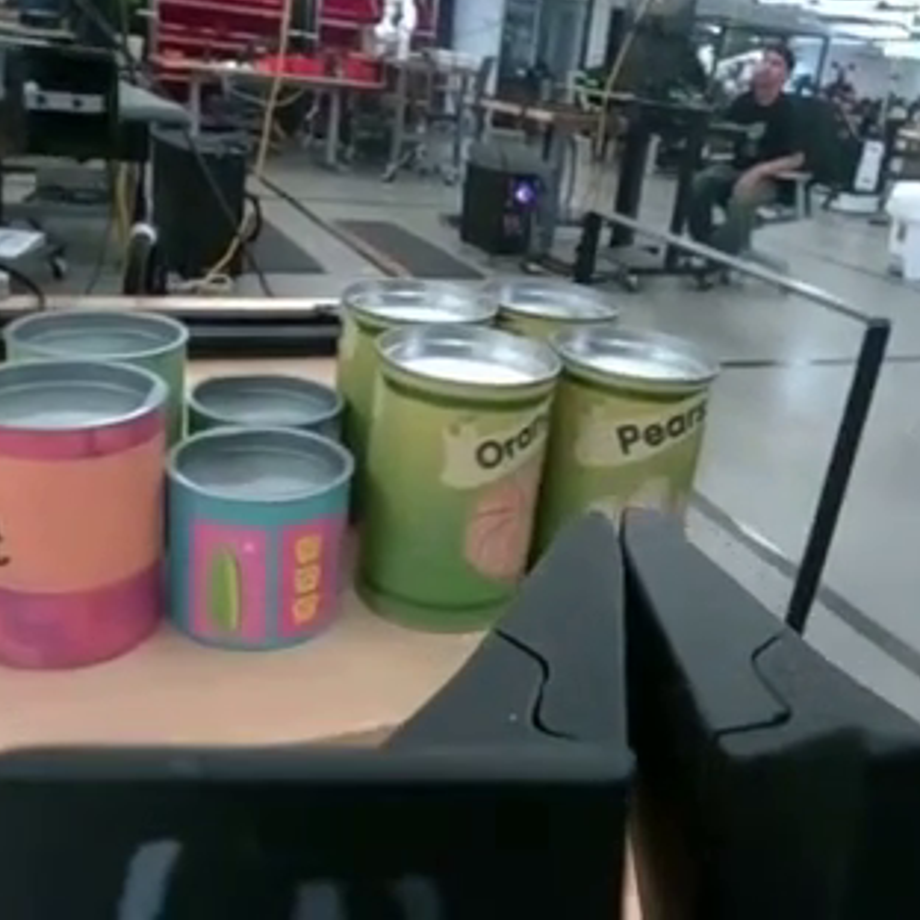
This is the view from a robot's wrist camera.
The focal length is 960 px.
1. Width across the blue can at (255, 479), please. Answer in centimeters.
5.9 centimeters
2. What's the depth of the blue can at (255, 479) in this frame in centimeters?
35.1 centimeters
3. If I'm looking through this camera, how far away is the yellow-green can at (635, 373) in centimeters?
36.3 centimeters
